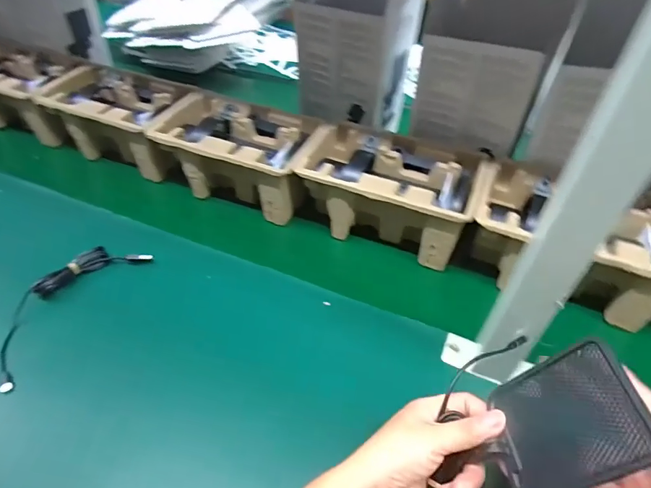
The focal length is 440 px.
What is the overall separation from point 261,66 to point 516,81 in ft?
2.002

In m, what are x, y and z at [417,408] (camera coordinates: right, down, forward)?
(0.073, 0.132, 0.355)

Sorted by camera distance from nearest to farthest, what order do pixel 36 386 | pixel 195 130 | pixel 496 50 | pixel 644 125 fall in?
pixel 644 125 → pixel 36 386 → pixel 496 50 → pixel 195 130

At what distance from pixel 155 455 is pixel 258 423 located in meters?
0.148

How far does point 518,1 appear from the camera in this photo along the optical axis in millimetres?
614

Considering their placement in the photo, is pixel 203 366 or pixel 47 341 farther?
pixel 203 366

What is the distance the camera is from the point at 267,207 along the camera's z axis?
0.616 m

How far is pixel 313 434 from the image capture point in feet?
2.219

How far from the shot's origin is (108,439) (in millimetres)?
549

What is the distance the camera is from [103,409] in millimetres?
543

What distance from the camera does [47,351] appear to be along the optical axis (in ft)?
1.638

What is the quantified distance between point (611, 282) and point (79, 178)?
813 mm

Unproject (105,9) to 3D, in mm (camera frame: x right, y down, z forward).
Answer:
(-610, -649, 1192)

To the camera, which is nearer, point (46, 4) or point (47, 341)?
point (47, 341)

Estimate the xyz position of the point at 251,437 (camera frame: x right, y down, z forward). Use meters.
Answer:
(-0.110, 0.285, 0.642)

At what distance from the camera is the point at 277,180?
0.567 meters

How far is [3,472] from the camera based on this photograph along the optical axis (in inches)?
18.08

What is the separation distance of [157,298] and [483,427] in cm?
43.3

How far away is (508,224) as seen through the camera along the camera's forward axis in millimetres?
501

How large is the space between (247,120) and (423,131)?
259 millimetres

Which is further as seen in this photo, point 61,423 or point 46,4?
point 46,4

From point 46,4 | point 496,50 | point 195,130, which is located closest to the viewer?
point 496,50

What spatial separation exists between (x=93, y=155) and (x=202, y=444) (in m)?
0.491
